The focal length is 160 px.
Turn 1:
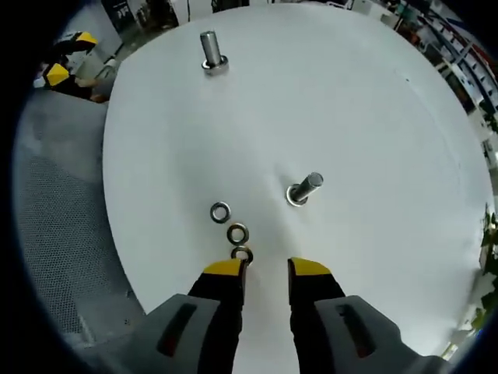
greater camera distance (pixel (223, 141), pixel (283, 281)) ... pixel (223, 141)
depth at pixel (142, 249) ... 0.14 m
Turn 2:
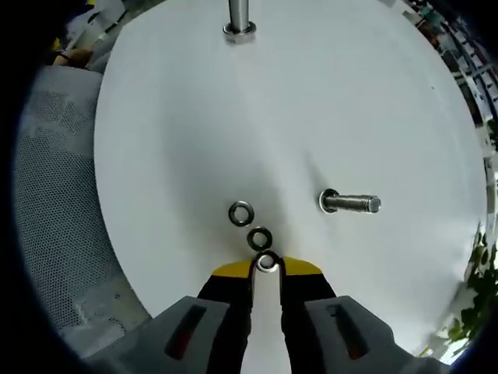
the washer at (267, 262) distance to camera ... 0.12 m
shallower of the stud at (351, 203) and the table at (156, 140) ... the stud
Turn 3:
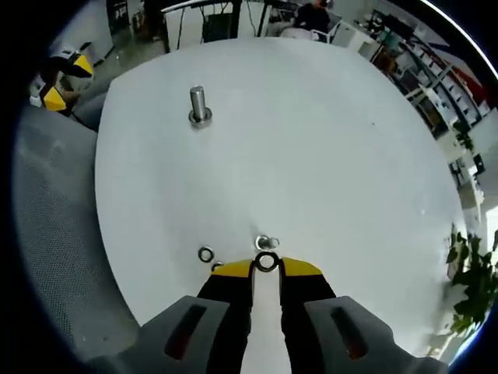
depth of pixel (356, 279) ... 0.19 m
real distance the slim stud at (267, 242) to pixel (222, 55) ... 0.45 m
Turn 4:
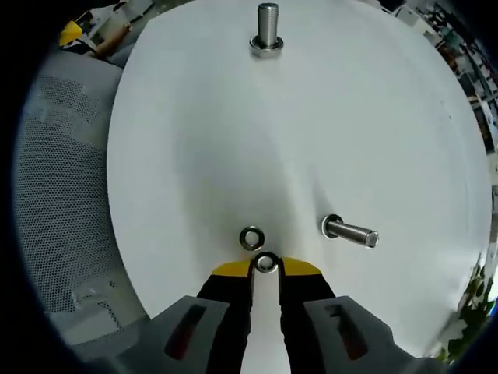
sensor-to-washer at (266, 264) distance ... 0.12 m
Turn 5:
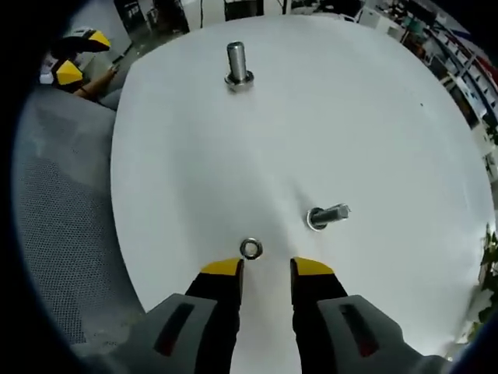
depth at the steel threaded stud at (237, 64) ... 0.15 m
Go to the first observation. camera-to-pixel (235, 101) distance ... 0.17 m
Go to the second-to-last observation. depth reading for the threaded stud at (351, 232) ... 0.08 m
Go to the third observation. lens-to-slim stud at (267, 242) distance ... 0.19 m
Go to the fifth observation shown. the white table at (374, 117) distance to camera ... 0.18 m
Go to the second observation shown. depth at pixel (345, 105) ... 0.13 m
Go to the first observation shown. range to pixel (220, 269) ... 0.09 m
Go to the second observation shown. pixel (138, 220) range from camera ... 0.12 m
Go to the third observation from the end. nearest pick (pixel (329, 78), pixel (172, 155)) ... pixel (172, 155)
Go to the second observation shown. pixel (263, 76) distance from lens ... 0.13 m
